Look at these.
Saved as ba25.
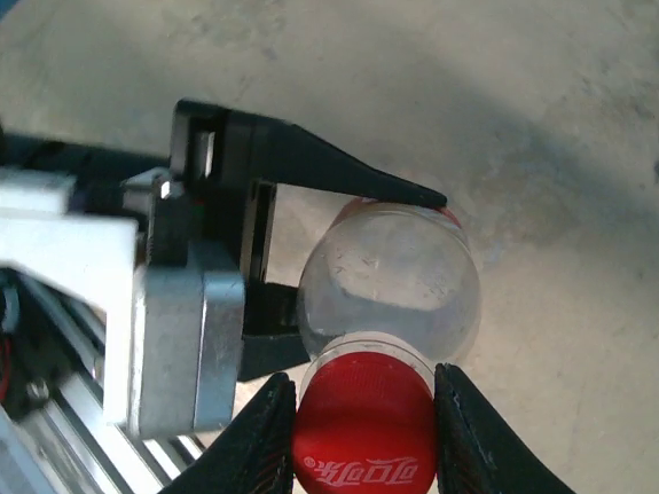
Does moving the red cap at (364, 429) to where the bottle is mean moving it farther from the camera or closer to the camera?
farther
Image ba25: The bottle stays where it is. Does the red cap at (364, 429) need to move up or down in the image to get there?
up
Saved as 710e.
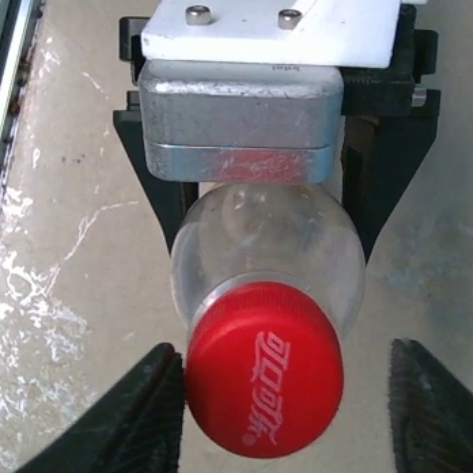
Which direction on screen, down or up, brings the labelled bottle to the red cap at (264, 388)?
down
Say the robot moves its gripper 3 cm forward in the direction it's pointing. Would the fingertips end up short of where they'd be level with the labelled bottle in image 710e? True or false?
false
